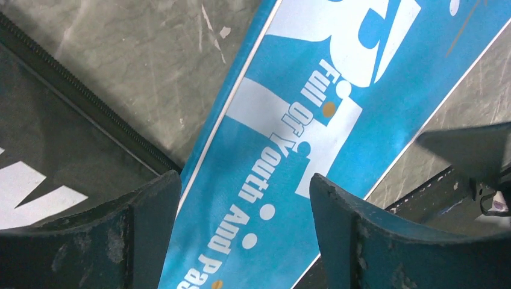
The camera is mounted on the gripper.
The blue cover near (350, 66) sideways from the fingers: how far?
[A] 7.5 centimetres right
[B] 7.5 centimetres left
[A] 7.5 centimetres right
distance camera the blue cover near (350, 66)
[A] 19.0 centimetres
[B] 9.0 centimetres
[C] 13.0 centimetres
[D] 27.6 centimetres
[A] 19.0 centimetres
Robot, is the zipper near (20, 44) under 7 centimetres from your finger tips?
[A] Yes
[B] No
[B] No
